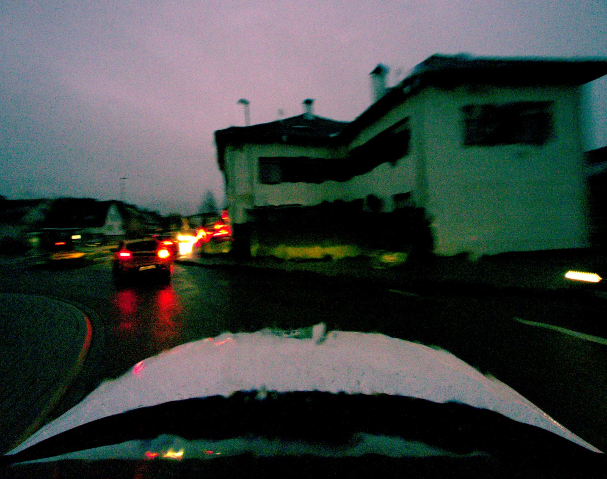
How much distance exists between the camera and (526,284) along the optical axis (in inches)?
260

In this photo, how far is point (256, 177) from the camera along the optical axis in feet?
56.2

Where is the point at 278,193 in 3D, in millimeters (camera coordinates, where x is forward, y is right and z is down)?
(17617, -1754, -3015)

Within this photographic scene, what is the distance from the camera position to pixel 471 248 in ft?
37.8

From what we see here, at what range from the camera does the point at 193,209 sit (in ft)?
112

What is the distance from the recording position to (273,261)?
476 inches

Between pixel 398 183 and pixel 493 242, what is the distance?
4639mm

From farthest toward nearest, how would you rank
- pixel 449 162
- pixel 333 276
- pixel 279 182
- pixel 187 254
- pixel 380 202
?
1. pixel 187 254
2. pixel 279 182
3. pixel 380 202
4. pixel 449 162
5. pixel 333 276

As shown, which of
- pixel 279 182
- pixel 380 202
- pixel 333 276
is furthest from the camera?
pixel 279 182

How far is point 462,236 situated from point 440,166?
118 inches

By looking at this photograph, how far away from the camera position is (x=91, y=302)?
6.19 meters

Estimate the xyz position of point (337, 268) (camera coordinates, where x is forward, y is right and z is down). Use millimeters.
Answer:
(9630, 1156, 1006)

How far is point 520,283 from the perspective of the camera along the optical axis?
266 inches

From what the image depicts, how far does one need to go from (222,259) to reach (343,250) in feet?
20.4

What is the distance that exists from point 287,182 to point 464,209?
408 inches

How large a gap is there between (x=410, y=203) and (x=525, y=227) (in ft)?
15.4

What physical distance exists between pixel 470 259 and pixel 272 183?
463 inches

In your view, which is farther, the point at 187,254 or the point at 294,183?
the point at 187,254

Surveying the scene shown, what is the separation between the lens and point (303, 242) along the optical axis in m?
12.4

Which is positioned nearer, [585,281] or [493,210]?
[585,281]

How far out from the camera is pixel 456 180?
1137 centimetres

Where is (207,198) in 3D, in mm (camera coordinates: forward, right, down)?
(34513, -12748, -5266)
